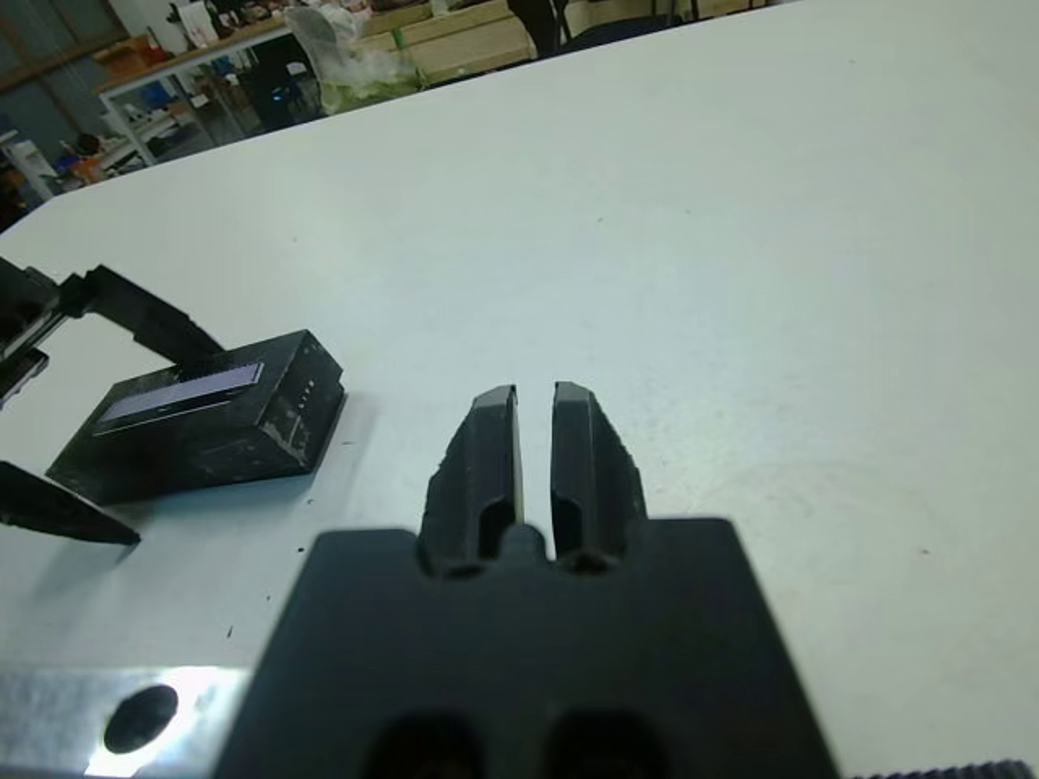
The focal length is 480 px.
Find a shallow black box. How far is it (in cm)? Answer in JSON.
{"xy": [195, 447], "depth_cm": 18.7}
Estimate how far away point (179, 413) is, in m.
0.193
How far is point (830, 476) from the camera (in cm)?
14.7
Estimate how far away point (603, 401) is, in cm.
18.8
